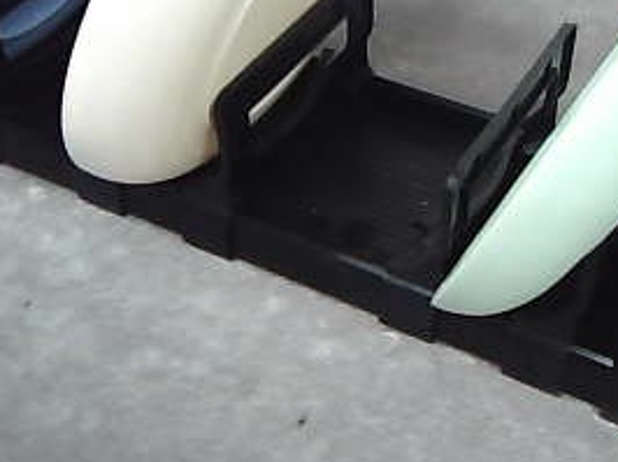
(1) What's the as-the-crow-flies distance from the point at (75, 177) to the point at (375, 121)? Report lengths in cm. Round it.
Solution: My estimate is 13 cm.
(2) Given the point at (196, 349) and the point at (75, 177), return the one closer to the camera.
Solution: The point at (196, 349), it seems.
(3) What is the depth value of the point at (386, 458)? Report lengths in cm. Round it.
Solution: It's 35 cm away.
